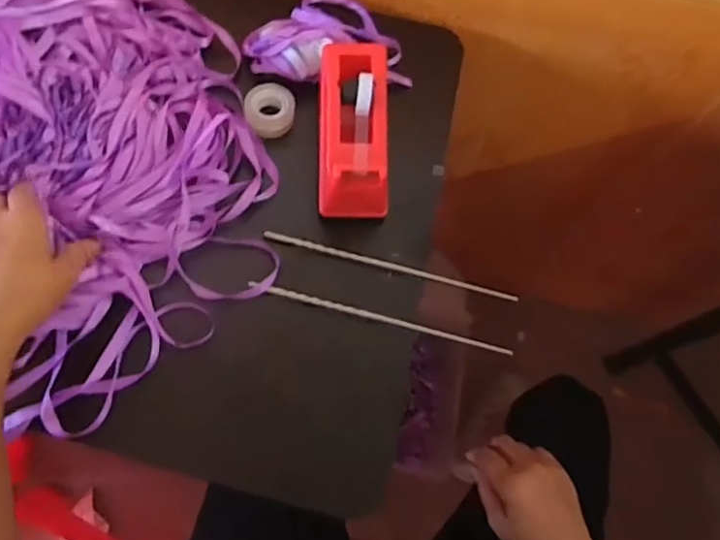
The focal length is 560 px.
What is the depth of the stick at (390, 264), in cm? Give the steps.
Endpoints: (263, 234), (519, 299)
Actual size ~ 22.9 cm
Size in the image = sqrt((519 - 263)**2 + (299 - 234)**2) = 264 px
Depth = focal length * actual size / size in the image = 560 * 22.9 / 264 = 48.6 cm
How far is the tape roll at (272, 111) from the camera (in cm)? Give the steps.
Endpoints: (268, 82), (268, 140)
Actual size ~ 5.6 cm
Size in the image = 140 - 82 = 58 px
Depth = focal length * actual size / size in the image = 560 * 5.6 / 58 = 54.1 cm
